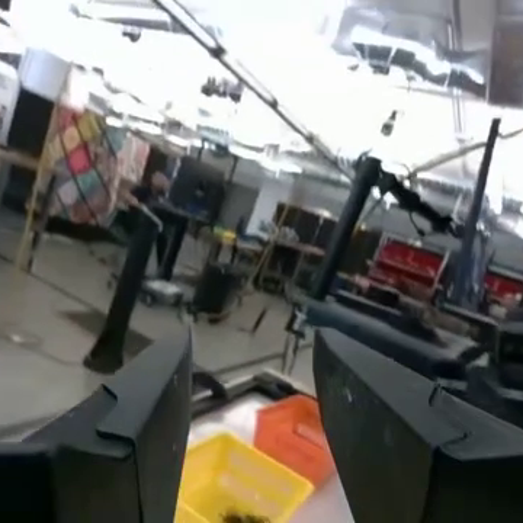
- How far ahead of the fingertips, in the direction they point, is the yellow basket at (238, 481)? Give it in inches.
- 11.2 in
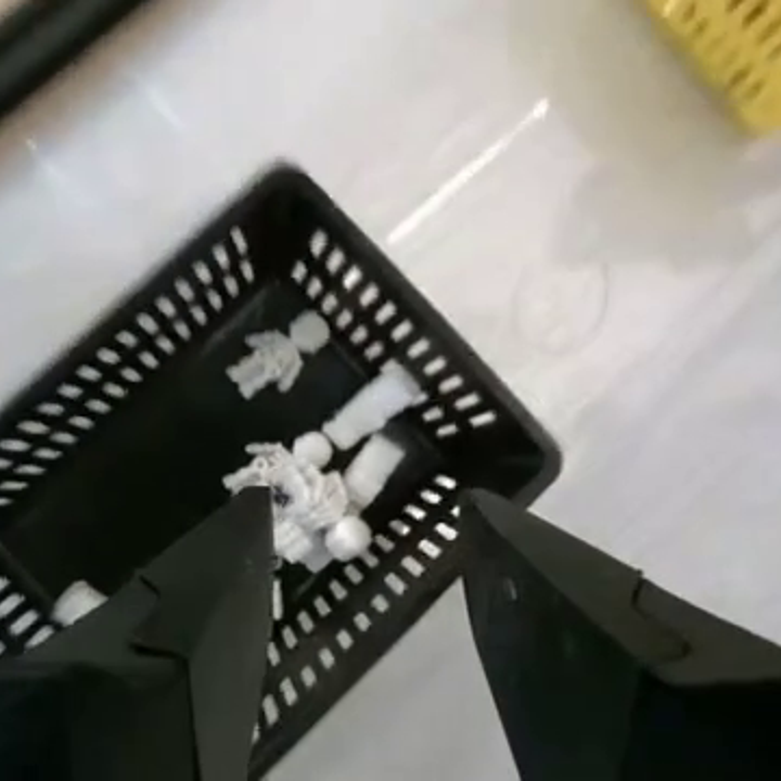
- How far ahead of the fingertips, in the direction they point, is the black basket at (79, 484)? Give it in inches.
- 4.1 in
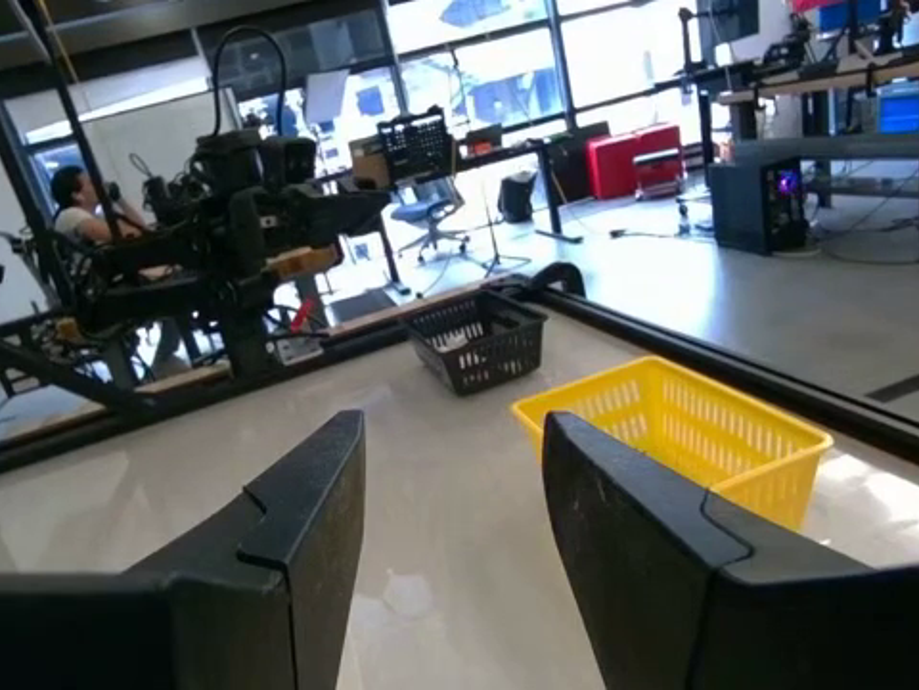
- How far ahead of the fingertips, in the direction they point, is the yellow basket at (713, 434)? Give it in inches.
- 9.6 in
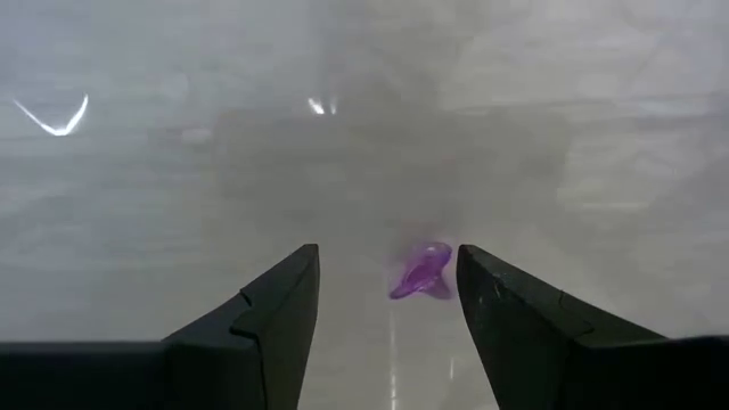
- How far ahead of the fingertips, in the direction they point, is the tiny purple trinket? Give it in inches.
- 0.4 in
